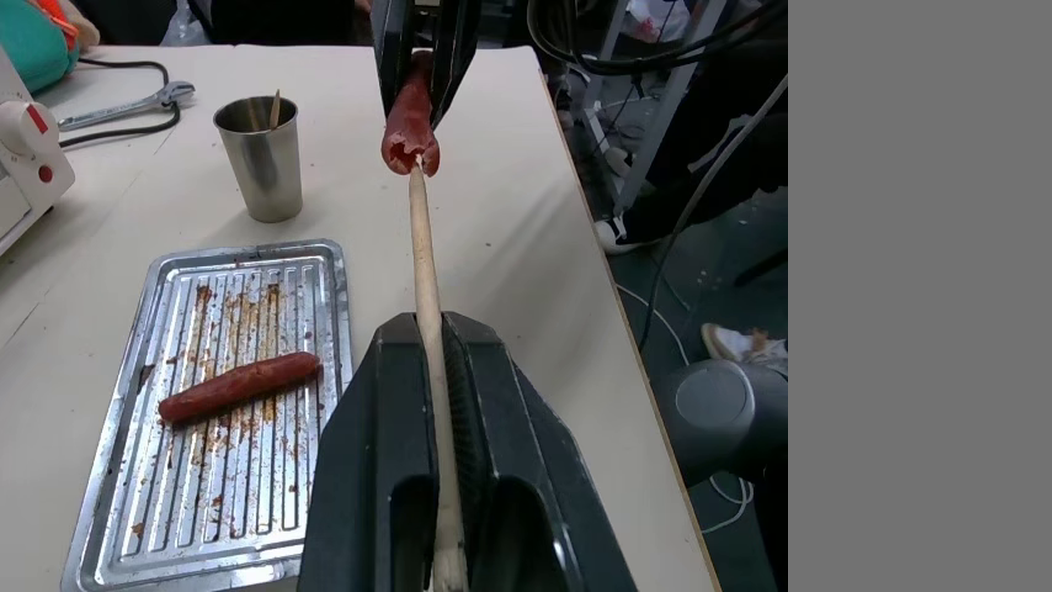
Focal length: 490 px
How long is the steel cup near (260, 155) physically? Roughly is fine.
4 inches.
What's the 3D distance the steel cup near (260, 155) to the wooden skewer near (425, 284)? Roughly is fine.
11 inches.
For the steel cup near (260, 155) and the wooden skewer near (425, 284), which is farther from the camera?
The steel cup.
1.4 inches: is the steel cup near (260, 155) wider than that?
Yes.
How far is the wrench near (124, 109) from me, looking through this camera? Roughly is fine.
21 inches.
